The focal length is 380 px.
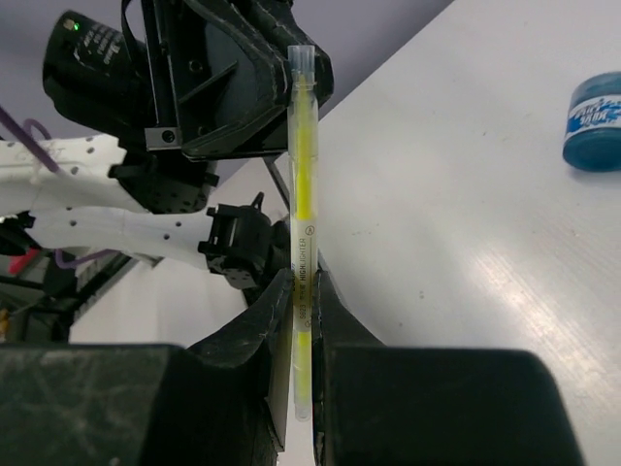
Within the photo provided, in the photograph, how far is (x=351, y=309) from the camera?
46.7cm

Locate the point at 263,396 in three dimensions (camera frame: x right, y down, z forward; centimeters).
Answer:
(-0.9, 2.7, 6.2)

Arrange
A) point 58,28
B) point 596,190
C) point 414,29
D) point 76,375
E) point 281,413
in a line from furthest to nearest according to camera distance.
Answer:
point 414,29, point 596,190, point 58,28, point 281,413, point 76,375

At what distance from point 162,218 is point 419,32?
0.515m

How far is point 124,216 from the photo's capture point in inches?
16.49

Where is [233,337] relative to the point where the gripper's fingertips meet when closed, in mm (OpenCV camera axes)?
(-13, 4, -68)

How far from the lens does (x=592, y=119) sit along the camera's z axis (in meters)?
0.338

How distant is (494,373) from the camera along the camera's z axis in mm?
32

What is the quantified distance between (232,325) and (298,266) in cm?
4.5

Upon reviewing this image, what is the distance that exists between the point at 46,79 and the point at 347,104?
0.500 metres

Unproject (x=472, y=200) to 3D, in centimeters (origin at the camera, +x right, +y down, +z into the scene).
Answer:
(17.7, -3.4, 44.0)

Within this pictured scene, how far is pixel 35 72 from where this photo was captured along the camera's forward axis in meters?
0.552

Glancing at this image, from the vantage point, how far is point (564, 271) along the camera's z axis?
0.353 meters

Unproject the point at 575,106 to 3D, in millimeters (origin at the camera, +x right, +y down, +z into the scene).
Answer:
(247, -119, 363)

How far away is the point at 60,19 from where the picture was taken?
212 mm

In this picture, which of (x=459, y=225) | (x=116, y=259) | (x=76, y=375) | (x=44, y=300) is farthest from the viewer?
(x=44, y=300)

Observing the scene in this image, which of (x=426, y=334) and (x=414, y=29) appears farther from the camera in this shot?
(x=414, y=29)

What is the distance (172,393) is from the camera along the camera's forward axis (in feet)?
0.111

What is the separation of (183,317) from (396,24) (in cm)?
62.7

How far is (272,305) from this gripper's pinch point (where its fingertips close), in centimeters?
4.6

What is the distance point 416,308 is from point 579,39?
380mm

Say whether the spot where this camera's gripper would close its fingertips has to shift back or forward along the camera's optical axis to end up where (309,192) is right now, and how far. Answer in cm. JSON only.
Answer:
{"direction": "back", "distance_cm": 2.3}

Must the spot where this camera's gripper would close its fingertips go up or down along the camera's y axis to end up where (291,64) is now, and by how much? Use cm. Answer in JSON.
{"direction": "up", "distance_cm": 7.1}

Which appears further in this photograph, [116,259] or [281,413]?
[116,259]

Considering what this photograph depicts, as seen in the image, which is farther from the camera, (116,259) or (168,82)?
(116,259)

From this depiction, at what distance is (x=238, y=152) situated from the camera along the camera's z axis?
183 mm

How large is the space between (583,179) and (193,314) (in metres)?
0.572
